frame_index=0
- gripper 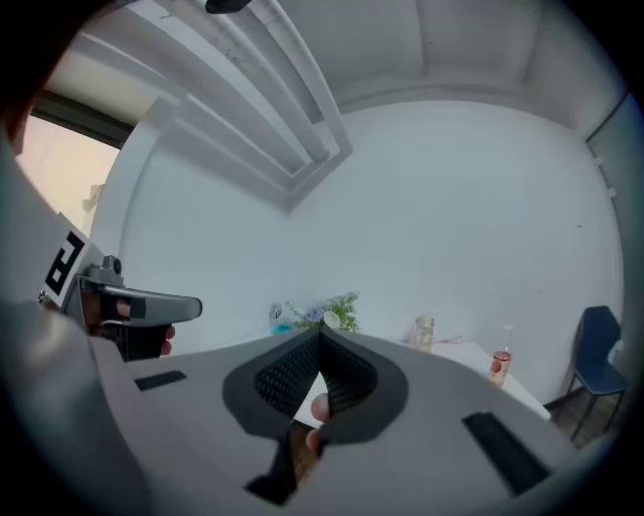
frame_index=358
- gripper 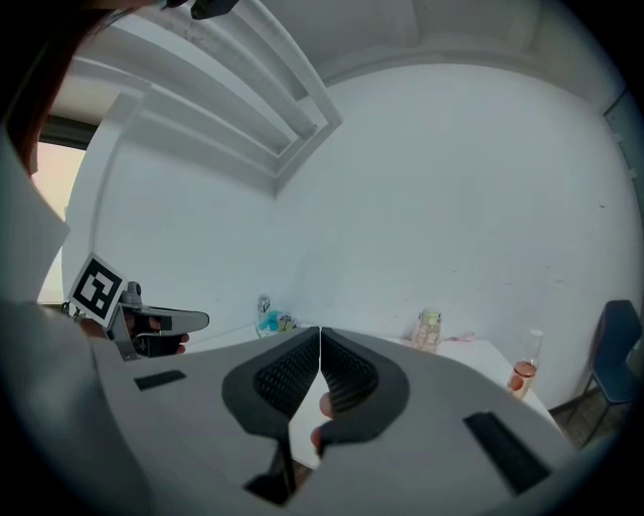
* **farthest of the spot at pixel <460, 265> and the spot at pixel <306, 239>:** the spot at pixel <306, 239>
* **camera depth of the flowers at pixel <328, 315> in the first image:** 34.3 centimeters
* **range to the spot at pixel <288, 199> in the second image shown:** 96.4 centimeters
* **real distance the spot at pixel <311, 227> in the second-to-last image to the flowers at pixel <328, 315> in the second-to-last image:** 79.5 centimeters
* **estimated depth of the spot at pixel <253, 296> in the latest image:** 83.9 centimeters
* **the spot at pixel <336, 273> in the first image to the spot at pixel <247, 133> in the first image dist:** 107.3 centimeters
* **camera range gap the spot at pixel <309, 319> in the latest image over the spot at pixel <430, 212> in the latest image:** 26.9 centimeters
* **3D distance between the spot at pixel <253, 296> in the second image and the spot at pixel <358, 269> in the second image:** 62.2 centimeters
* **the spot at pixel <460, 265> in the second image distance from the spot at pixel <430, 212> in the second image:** 27.1 centimeters
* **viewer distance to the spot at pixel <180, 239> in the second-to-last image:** 49.1 centimeters
